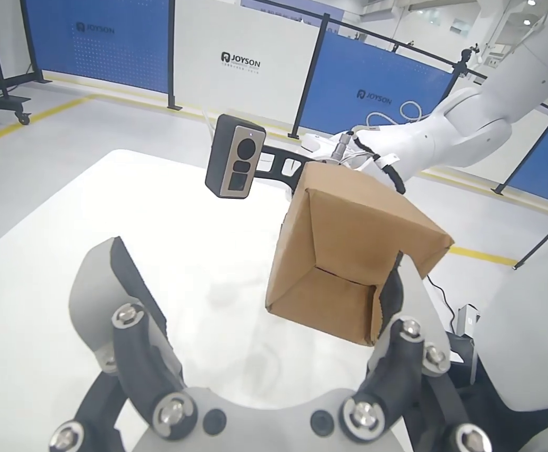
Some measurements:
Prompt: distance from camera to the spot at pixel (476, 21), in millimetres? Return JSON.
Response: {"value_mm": 4007}

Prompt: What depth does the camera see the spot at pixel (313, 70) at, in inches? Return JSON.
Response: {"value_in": 105.2}

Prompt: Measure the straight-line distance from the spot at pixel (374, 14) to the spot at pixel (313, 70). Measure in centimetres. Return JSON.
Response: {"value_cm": 274.8}

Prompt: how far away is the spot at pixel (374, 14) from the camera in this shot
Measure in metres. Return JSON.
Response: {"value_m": 4.224}

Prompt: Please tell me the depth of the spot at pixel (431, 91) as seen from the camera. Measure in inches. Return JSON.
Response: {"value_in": 108.1}

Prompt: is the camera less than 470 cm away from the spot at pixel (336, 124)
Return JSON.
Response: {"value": true}

